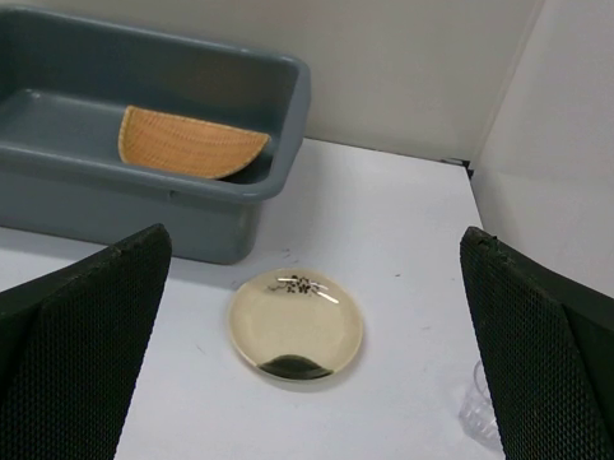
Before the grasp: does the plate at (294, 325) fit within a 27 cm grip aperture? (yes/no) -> Yes.
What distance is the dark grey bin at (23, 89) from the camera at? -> The camera is 82.5 cm from the dark grey bin at (23, 89).
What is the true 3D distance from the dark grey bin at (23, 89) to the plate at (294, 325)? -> My estimate is 62.4 cm.
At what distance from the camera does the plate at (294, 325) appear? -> I'd estimate 56.2 cm.
